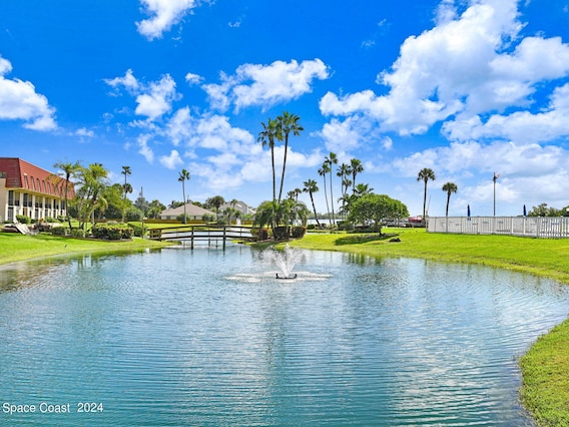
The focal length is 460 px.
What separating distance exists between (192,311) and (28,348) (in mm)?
5541

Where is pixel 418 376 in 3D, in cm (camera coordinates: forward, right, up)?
(938, 270, -329)

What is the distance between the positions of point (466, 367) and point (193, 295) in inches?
475

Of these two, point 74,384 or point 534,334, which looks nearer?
point 74,384

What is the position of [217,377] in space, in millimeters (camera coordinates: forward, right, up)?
(9267, -1331, -3274)

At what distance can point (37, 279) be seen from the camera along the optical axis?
24008 mm

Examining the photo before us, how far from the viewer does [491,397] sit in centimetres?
822

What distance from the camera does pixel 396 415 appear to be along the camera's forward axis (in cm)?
758

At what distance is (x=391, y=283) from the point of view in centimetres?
2329

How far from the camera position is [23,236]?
48851 millimetres

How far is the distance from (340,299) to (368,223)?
50479mm

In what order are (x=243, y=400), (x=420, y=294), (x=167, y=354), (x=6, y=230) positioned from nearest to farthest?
1. (x=243, y=400)
2. (x=167, y=354)
3. (x=420, y=294)
4. (x=6, y=230)

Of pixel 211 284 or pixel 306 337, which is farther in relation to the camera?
pixel 211 284

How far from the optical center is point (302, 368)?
9907mm

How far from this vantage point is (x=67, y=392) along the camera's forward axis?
852cm

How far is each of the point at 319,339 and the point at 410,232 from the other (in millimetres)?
50034

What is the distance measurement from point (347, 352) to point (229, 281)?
13.4 meters

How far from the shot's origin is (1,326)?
13418 millimetres

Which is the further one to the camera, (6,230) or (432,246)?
(6,230)

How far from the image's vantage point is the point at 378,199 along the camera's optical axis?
57.0 meters

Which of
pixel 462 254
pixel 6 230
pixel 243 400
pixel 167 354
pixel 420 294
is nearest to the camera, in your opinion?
pixel 243 400

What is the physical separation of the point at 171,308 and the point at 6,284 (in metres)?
10.8

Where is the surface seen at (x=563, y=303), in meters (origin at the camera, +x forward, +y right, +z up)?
(16.76, 10.05, -3.23)
